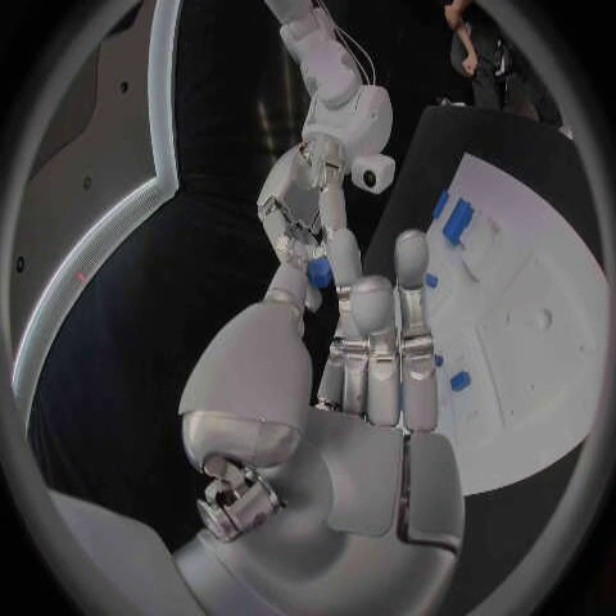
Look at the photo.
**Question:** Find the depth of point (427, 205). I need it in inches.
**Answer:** Depth: 13.1 in.

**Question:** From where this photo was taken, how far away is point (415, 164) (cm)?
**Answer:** 41.2 cm.

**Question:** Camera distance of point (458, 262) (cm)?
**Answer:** Approximately 22.0 cm.

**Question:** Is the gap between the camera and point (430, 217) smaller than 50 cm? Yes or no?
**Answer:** yes

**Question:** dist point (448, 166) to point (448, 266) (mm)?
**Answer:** I get 194 mm.

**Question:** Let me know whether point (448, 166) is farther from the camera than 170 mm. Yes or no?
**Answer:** yes

